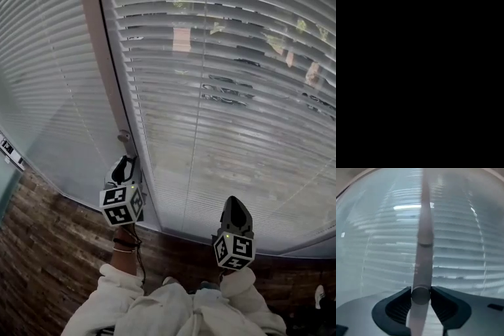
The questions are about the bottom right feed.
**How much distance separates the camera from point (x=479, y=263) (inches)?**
Its depth is about 5.4 in.

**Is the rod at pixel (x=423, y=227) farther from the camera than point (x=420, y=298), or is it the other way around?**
My answer is the rod at pixel (x=423, y=227).

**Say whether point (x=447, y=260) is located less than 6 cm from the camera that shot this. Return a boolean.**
false

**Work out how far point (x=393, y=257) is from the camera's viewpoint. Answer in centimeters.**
That's 15.9 cm.

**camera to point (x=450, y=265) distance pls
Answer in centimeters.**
14.3 cm from the camera.

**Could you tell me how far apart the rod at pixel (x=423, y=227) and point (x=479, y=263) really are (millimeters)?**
166 mm

